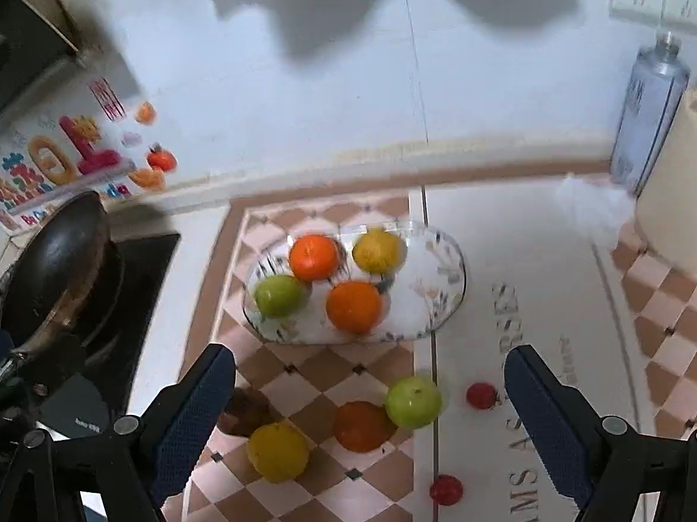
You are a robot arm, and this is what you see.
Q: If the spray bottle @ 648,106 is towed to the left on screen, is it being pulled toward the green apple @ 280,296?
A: yes
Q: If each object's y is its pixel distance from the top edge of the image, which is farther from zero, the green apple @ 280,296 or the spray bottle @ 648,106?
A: the green apple
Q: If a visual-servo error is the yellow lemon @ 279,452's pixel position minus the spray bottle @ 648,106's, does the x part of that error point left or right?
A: left
